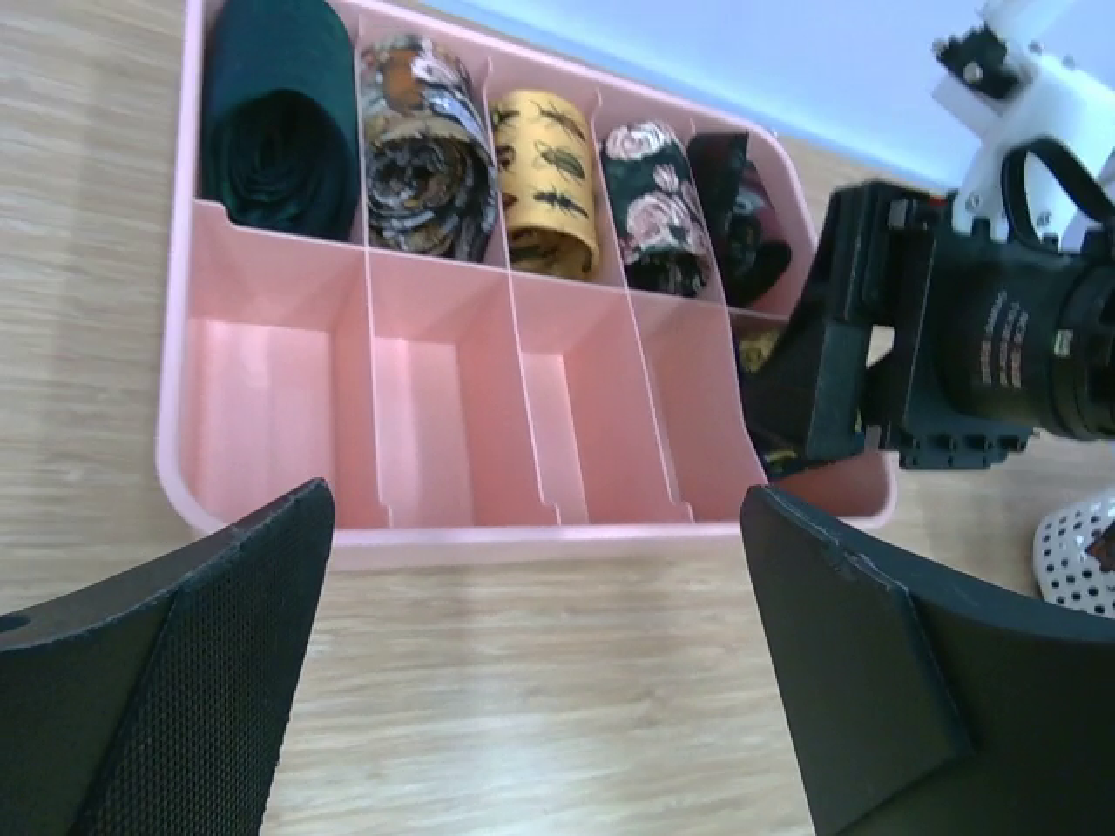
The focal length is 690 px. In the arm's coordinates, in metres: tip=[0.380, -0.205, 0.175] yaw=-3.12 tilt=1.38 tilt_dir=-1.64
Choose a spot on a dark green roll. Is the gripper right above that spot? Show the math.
Dark green roll: pixel (281, 134)
Where the gripper would land: (376, 631)
Offset right in the image ≈ -0.076 m
Offset up in the image ≈ 0.183 m
Image right, in the arm's axes = (cos(yaw), sin(yaw)) = (cos(-3.12), sin(-3.12)) = (-1.000, -0.022)
Image up, in the arm's axes = (-sin(yaw), cos(yaw)) = (0.022, -1.000)
Move = offset right * image right + offset up * image up = -0.076 * (-1.000, -0.022) + 0.183 * (0.022, -1.000) = (0.080, -0.181) m
Target = tip + move = (0.380, -0.205) + (0.080, -0.181) = (0.460, -0.386) m
Length of the move = sqrt(0.080^2 + (-0.181)^2) = 0.198 m
Lined up (within 0.02 m)? 0.198 >= 0.02, so no
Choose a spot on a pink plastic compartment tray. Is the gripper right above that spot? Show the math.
Pink plastic compartment tray: pixel (485, 410)
Where the gripper would land: (376, 631)
Offset right in the image ≈ 0.031 m
Offset up in the image ≈ 0.094 m
Image right, in the arm's axes = (cos(yaw), sin(yaw)) = (cos(-3.12), sin(-3.12)) = (-1.000, -0.022)
Image up, in the arm's axes = (-sin(yaw), cos(yaw)) = (0.022, -1.000)
Move = offset right * image right + offset up * image up = 0.031 * (-1.000, -0.022) + 0.094 * (0.022, -1.000) = (-0.029, -0.095) m
Target = tip + move = (0.380, -0.205) + (-0.029, -0.095) = (0.351, -0.300) m
Length of the move = sqrt((-0.029)^2 + (-0.095)^2) = 0.099 m
Lined up (within 0.02 m)? 0.099 >= 0.02, so no
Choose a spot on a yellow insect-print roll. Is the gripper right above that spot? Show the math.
Yellow insect-print roll: pixel (544, 138)
Where the gripper would land: (376, 631)
Offset right in the image ≈ 0.031 m
Offset up in the image ≈ 0.207 m
Image right, in the arm's axes = (cos(yaw), sin(yaw)) = (cos(-3.12), sin(-3.12)) = (-1.000, -0.022)
Image up, in the arm's axes = (-sin(yaw), cos(yaw)) = (0.022, -1.000)
Move = offset right * image right + offset up * image up = 0.031 * (-1.000, -0.022) + 0.207 * (0.022, -1.000) = (-0.026, -0.208) m
Target = tip + move = (0.380, -0.205) + (-0.026, -0.208) = (0.354, -0.413) m
Length of the move = sqrt((-0.026)^2 + (-0.208)^2) = 0.210 m
Lined up (within 0.02 m)? 0.210 >= 0.02, so no
